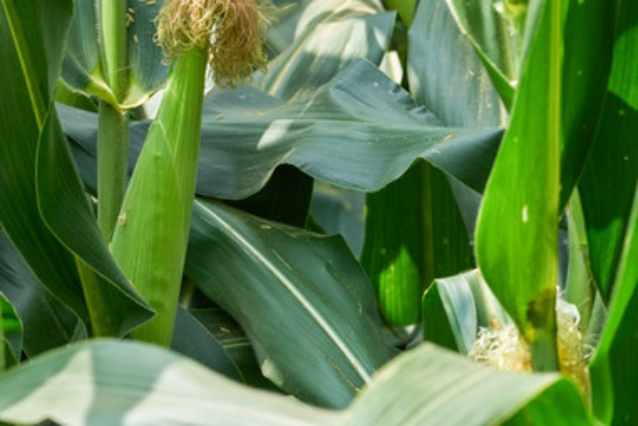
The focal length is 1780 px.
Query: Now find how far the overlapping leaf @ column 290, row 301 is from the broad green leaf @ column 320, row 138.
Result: 0.13 m
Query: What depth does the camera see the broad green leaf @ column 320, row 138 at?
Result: 1.37 m
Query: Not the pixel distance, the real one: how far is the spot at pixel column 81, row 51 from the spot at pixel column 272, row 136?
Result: 0.19 m
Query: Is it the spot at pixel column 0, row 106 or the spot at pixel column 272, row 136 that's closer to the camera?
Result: the spot at pixel column 0, row 106
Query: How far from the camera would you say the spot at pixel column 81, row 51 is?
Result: 1.30 m
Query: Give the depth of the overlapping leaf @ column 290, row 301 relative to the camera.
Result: 1.33 m
